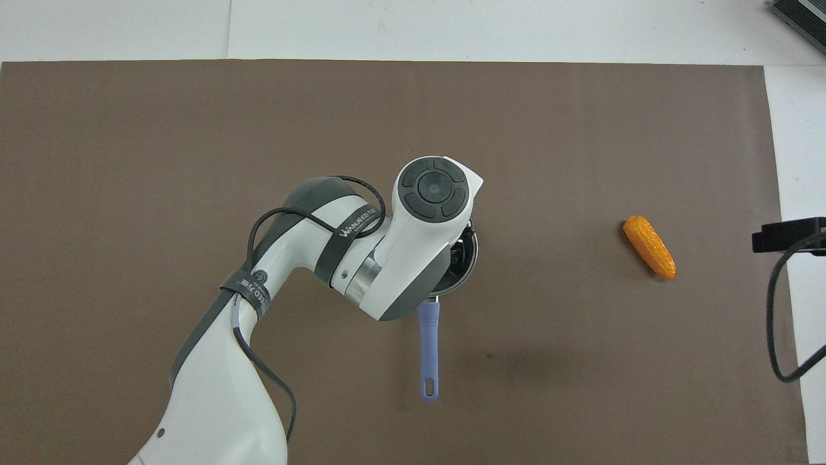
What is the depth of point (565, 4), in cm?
96.3
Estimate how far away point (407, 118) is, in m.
0.918
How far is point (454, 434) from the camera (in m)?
0.826
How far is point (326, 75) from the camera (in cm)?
92.5
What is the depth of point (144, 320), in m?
0.848
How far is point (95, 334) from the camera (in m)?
0.842
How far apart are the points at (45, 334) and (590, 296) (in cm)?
105.1
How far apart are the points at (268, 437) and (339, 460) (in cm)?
53.2
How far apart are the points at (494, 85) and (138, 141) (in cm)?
74.1
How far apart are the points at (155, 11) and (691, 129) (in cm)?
116.2
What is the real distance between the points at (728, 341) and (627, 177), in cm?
36.9
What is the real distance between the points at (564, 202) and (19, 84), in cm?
115.8
